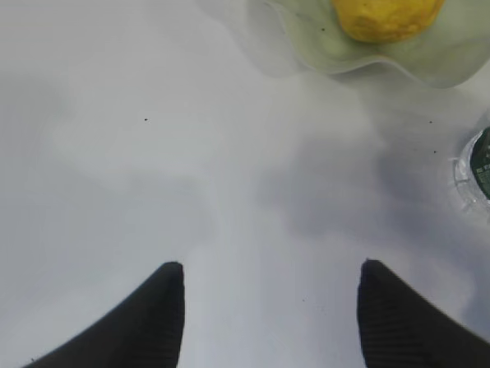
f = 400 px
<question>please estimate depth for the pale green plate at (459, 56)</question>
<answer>24.9 centimetres</answer>
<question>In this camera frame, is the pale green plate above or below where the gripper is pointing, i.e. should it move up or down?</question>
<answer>Up</answer>
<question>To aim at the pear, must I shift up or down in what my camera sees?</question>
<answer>Up</answer>
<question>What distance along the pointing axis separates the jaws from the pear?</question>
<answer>16.7 centimetres</answer>
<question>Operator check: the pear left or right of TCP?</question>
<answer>Right</answer>
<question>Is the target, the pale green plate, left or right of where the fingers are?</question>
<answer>Right</answer>
